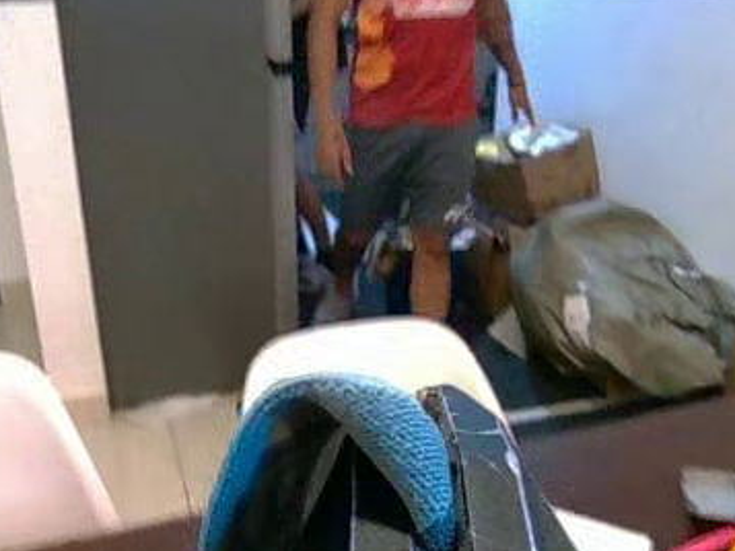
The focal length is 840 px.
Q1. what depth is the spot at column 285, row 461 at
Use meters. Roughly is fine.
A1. About 0.10 m.

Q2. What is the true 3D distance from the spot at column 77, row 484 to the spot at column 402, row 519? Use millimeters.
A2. Best guess: 785 mm.

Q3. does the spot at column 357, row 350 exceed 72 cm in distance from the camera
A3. Yes.

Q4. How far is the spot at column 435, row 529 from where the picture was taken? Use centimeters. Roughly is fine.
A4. It's 8 cm away.

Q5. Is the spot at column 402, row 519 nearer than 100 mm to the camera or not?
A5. Yes.

